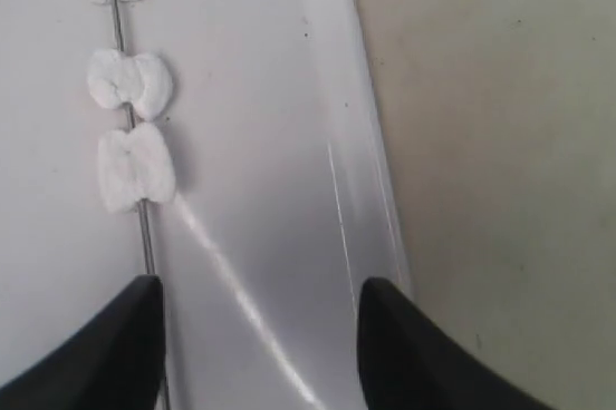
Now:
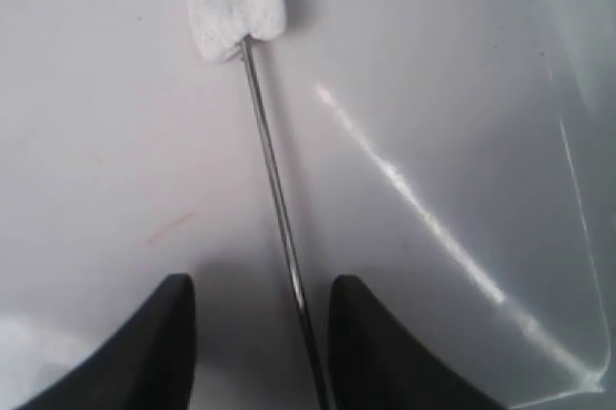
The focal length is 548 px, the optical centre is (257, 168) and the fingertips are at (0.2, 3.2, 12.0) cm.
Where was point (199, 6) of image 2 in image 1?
[109, 170]
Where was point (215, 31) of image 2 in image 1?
[120, 192]
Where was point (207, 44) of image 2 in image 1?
[112, 200]
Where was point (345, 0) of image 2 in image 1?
[216, 169]
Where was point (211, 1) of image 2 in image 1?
[119, 169]
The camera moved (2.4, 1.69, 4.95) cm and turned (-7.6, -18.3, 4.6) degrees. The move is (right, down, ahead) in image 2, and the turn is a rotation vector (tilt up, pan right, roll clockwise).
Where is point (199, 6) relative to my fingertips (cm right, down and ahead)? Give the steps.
Match in image 1: (109, 170)
Lens distortion: small
Corrected for the turn = (109, 170) rotated by (7.6, 18.3, -4.6) degrees = (285, 102)
Disparity in y = 102 − 6 = 96 px
Pixels from centre = 102 − 168 = -66 px
Depth = (focal length × move down − pixels from centre × move ahead) ÷ disparity = (548 × 1.69 − (-66) × 4.95) ÷ 96 = (926.12 − (-326.7)) ÷ 96 = 1252.82 ÷ 96 = 13.1 cm
Right of the camera = (x − centre x) × depth ÷ focal length = (199 − 257) × 13.1 ÷ 548 = -1.4 cm
Down from the camera = (y − centre y) × depth ÷ focal length = (6 − 168) × 13.1 ÷ 548 = -3.9 cm
From the fingertips = (right, down, depth) − fingertips = (-1.4, -3.9, 13.1) − (0.2, 3.2, 12.0) = (-1.6, -7.1, 1.1) cm
If I closed now, would that point be between the fingertips? no
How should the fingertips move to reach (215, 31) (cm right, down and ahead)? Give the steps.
Match in image 1: (120, 192)
Lens distortion: small
Corrected for the turn = (120, 192) rotated by (7.6, 18.3, -4.6) degrees = (297, 123)
Disparity in y = 123 − 31 = 92 px
Pixels from centre = 123 − 168 = -45 px
Depth = (focal length × move down − pixels from centre × move ahead) ÷ disparity = (548 × 1.69 − (-45) × 4.95) ÷ 92 = (926.12 − (-222.75)) ÷ 92 = 1148.87 ÷ 92 = 12.5 cm
Right of the camera = (x − centre x) × depth ÷ focal length = (215 − 257) × 12.5 ÷ 548 = -1.0 cm
Down from the camera = (y − centre y) × depth ÷ focal length = (31 − 168) × 12.5 ÷ 548 = -3.1 cm
From the fingertips = (right, down, depth) − fingertips = (-1.0, -3.1, 12.5) − (0.2, 3.2, 12.0) = (-1.2, -6.3, 0.5) cm
If I closed now, would that point be between the fingertips? no
